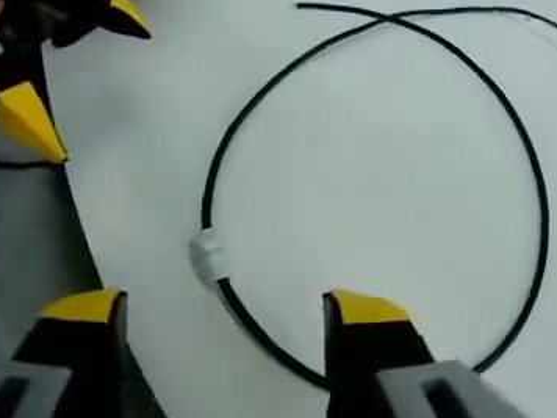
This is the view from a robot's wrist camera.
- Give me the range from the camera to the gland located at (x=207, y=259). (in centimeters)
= 19.2
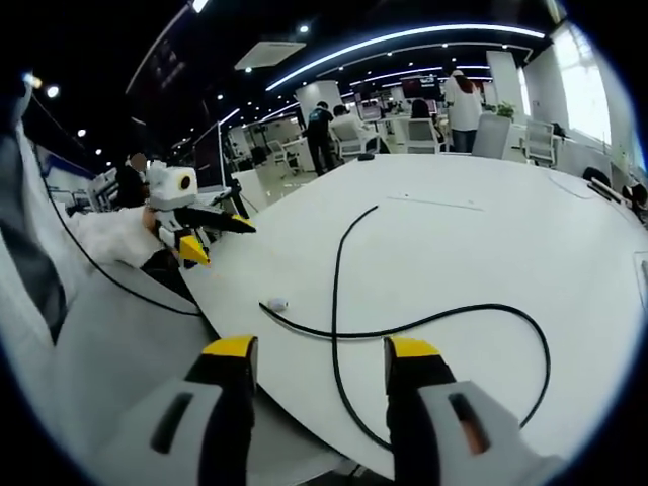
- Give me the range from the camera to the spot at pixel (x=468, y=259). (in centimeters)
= 32.2
